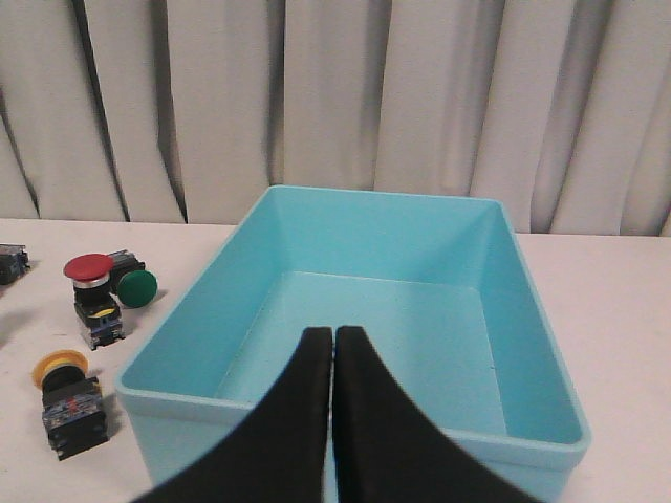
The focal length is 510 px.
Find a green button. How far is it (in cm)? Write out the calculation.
Position in the image: (136, 288)
Edges: (137, 270), (137, 307)
Size in the image = 307 − 270 = 37 px
Real size ≈ 3.7 cm
Distance = focal length × real size / size in the image = 510 × 3.7 / 37 = 51.0 cm
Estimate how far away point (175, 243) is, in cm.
64.4
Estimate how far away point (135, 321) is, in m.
0.495
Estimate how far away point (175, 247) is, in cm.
63.3
